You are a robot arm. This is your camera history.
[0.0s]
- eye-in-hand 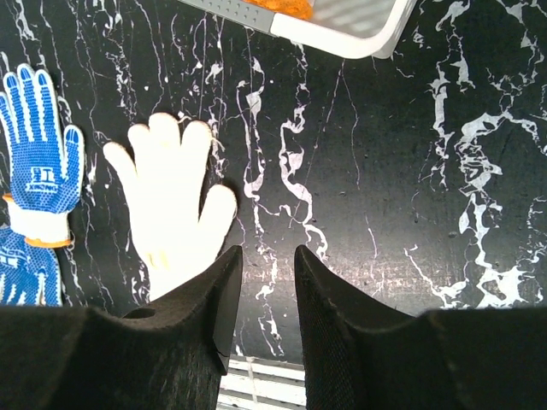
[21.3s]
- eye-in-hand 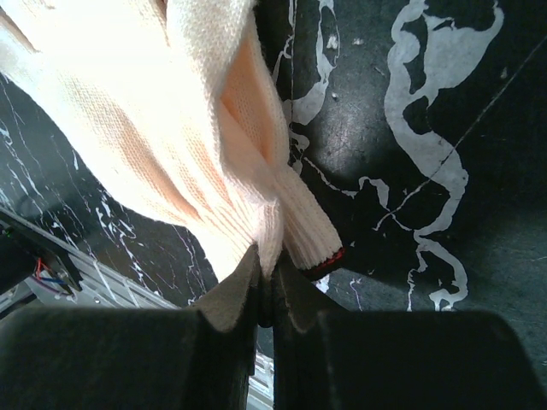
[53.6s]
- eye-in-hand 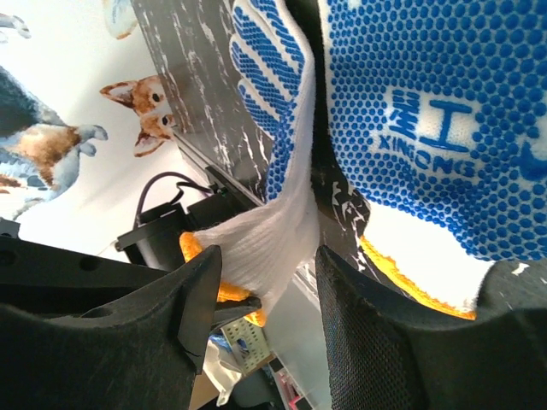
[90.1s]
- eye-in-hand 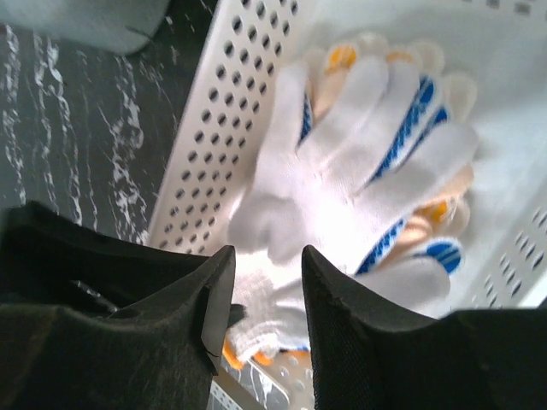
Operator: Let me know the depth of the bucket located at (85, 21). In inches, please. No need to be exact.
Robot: 11 inches
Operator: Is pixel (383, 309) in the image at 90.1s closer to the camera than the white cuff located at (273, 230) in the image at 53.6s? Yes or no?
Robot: yes
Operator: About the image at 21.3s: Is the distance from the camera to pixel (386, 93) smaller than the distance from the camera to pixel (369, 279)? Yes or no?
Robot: yes
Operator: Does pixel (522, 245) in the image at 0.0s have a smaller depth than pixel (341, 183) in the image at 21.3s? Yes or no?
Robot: no
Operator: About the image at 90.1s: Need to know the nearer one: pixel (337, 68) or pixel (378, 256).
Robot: pixel (378, 256)
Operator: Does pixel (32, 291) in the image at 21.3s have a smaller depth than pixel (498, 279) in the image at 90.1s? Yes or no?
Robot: no
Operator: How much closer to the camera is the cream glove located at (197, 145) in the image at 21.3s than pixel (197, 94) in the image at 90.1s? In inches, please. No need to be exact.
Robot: 3 inches
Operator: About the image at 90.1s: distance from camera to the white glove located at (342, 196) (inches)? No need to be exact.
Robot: 8 inches
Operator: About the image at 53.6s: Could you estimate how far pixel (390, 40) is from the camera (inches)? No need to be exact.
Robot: 5 inches
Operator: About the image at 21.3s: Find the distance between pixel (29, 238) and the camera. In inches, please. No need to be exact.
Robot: 16 inches
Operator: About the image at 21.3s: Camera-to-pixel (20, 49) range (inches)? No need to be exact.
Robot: 6 inches
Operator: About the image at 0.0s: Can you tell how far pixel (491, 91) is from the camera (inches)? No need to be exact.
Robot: 9 inches
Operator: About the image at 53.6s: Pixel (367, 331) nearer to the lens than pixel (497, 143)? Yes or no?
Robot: yes
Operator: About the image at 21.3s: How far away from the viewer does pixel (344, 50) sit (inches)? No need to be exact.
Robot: 4 inches
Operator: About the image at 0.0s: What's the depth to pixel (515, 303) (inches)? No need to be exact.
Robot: 10 inches
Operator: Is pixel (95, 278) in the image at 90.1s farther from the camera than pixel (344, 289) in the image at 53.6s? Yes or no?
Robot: yes
